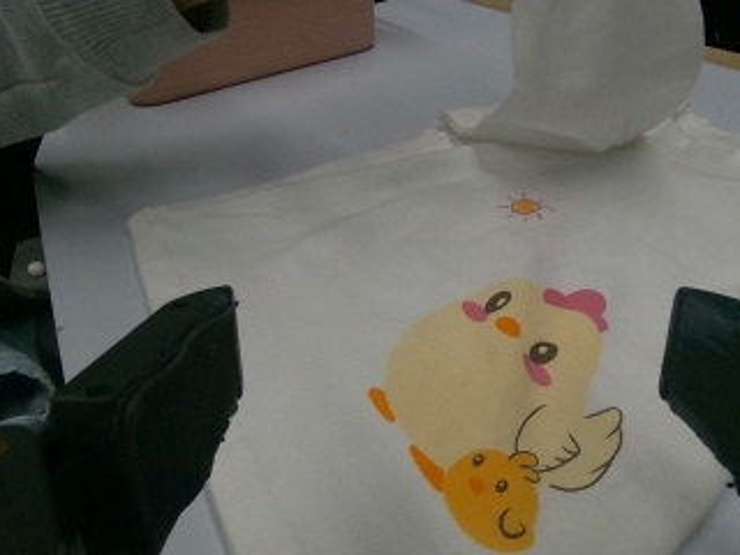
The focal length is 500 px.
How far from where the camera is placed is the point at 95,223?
31.4 cm

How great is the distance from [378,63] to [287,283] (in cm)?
31.5

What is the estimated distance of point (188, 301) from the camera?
0.307ft

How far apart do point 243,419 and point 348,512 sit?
0.054 meters

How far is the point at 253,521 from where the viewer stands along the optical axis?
0.526 ft

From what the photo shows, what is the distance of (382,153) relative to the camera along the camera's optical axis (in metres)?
0.327

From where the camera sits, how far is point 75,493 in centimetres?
6.3

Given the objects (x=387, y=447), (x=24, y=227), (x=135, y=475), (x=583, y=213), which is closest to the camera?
(x=135, y=475)

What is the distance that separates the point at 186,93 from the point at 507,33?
12.67 inches

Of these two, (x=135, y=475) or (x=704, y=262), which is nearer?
(x=135, y=475)

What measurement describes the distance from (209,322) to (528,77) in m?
0.252

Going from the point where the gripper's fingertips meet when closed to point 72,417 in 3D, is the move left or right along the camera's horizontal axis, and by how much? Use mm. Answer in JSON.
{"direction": "left", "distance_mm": 53}

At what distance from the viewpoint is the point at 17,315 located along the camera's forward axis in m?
0.348

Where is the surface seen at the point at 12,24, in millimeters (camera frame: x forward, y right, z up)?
(252, -170, 121)

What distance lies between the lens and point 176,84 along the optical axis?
443 millimetres

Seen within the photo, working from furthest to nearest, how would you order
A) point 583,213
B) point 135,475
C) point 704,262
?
1. point 583,213
2. point 704,262
3. point 135,475

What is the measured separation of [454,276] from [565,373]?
0.225ft

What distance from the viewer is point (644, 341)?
190mm

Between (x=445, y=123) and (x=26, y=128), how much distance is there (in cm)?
24.7

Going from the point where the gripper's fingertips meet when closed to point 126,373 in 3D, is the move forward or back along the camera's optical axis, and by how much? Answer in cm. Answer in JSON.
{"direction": "back", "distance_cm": 4.2}

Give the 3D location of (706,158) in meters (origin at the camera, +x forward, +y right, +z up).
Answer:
(0.274, 0.193, 0.069)

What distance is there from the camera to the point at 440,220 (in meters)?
0.265

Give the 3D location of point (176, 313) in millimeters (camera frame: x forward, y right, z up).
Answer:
(89, -33, -6)

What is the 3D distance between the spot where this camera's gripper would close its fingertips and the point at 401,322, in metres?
0.102

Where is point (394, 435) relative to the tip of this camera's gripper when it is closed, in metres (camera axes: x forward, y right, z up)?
(0.063, -0.008, -0.046)

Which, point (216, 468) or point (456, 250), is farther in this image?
point (456, 250)
